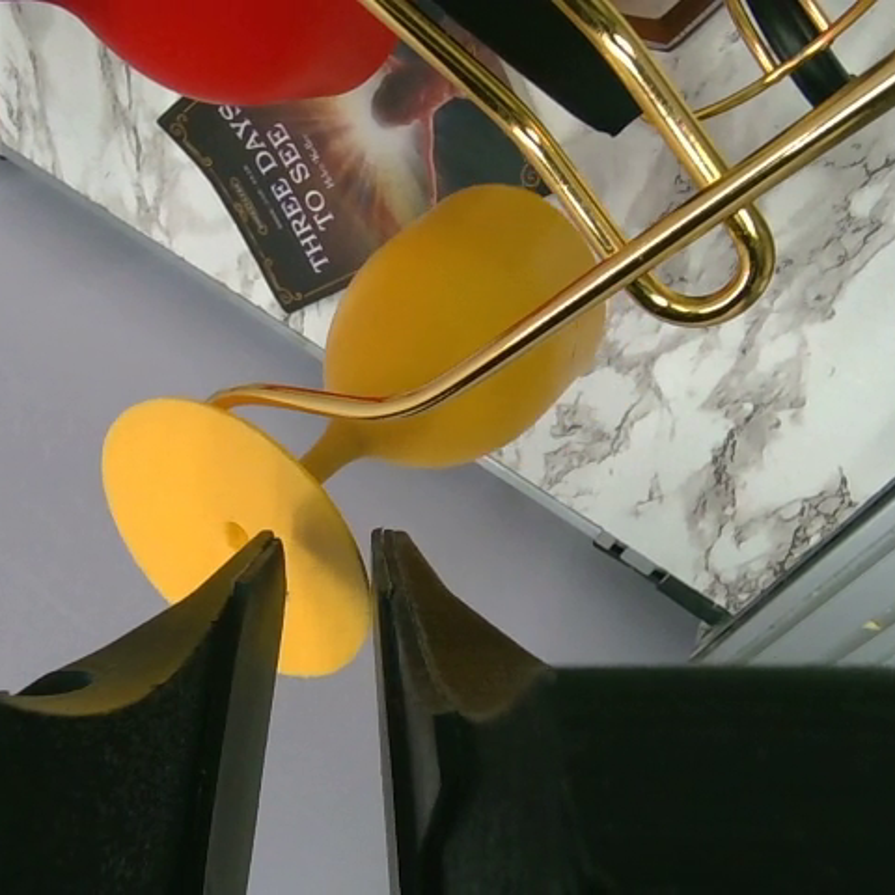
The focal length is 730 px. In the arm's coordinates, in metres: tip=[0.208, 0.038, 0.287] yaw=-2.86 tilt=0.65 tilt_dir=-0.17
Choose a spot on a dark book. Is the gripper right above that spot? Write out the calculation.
Dark book: pixel (316, 178)
Where the gripper would land: (333, 542)
Gap right in the image ≈ -0.202 m
Gap up in the image ≈ -0.007 m, after correcting for the viewing angle (in raw pixels, the point is above the landing spot)
Image right, in the arm's axes = (cos(yaw), sin(yaw)) = (cos(-2.86), sin(-2.86)) = (-0.961, -0.278)
Image up, in the arm's axes = (-sin(yaw), cos(yaw)) = (0.278, -0.961)
Move = gap right * image right + gap up * image up = -0.202 * (-0.961, -0.278) + (-0.007) * (0.278, -0.961) = (0.192, 0.063) m
New position = tip + move = (0.208, 0.038) + (0.192, 0.063) = (0.400, 0.101) m
Distance to move = sqrt(0.192^2 + 0.063^2) = 0.202 m
Lined up (within 0.02 m)? 0.202 >= 0.02, so no
